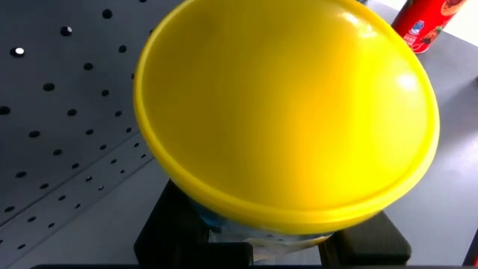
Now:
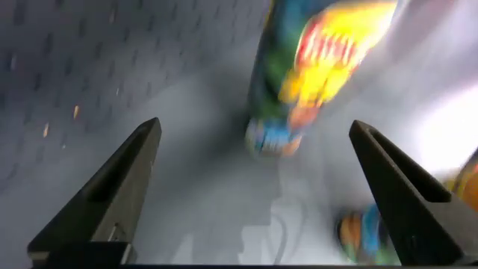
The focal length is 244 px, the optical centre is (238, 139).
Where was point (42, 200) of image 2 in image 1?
out of view
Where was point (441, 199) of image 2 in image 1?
on the gripper
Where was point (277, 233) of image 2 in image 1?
out of view
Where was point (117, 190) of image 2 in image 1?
on the gripper
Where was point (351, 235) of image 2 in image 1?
out of view
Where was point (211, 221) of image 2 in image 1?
out of view
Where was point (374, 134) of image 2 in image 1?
on the gripper
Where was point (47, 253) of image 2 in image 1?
on the gripper
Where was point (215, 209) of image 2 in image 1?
out of view
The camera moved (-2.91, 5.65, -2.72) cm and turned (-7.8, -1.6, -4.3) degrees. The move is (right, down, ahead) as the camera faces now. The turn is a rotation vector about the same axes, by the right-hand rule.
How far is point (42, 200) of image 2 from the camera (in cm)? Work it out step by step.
Same point in image 1: out of view, so can't triangulate
Depth by eye ≈ 24.2 cm
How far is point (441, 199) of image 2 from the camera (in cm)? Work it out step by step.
Same point in image 1: it moves with the camera, so can't triangulate
Depth by eye ≈ 7.9 cm
